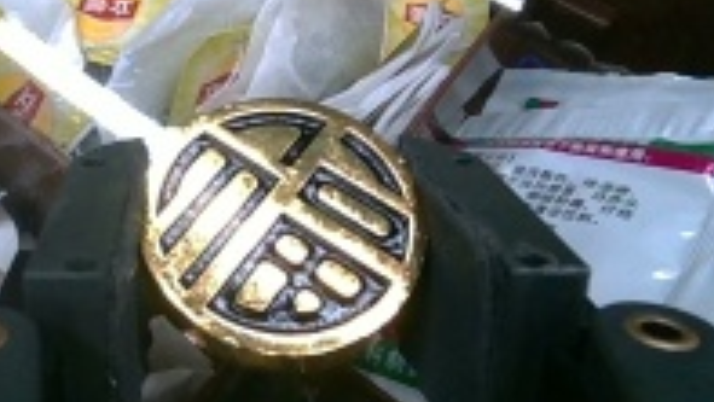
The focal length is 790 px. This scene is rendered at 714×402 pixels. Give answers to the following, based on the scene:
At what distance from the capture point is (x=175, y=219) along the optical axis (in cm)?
8.3

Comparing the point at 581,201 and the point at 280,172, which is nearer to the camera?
the point at 280,172

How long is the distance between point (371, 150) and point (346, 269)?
0.59 inches

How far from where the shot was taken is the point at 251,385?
0.102 metres

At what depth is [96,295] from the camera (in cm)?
6.6

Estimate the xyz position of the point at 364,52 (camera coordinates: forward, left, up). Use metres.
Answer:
(0.155, -0.001, 0.029)

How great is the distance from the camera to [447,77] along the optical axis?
0.467 feet

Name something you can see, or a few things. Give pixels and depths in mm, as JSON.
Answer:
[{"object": "round gold-and-black knob", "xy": [280, 233], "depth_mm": 83}]

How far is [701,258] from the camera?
13.7cm

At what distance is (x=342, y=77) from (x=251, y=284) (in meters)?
0.078

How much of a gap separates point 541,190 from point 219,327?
95mm

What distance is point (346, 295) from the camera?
8.1 centimetres

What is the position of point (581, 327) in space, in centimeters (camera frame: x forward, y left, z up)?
(7.5, -1.9, -1.1)

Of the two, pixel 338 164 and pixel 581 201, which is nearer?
pixel 338 164

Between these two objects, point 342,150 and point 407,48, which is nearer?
point 342,150

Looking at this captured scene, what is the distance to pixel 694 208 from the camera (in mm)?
144

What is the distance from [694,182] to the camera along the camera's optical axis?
0.147 meters

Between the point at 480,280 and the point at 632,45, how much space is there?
0.141 m
